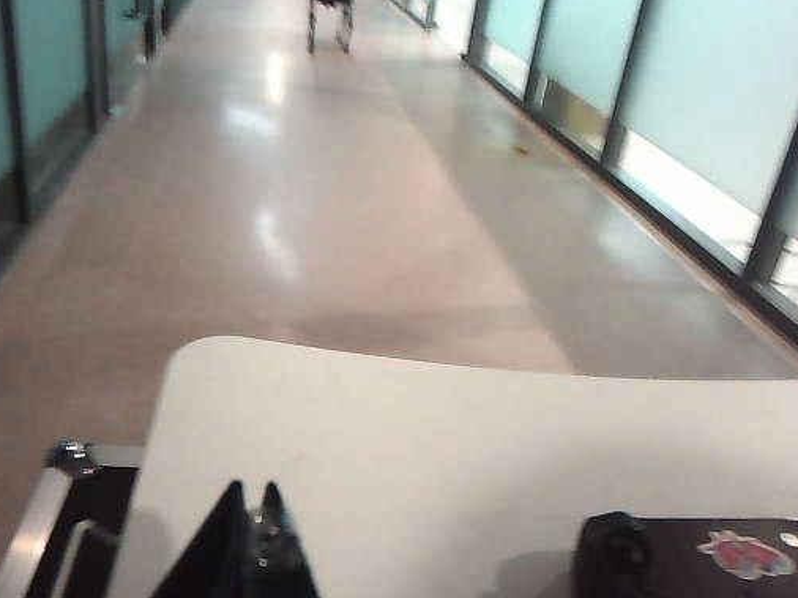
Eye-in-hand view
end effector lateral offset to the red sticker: Right: 25.3 centimeters
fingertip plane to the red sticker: 20.2 centimeters
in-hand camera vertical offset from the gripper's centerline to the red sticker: Down: 28.7 centimeters
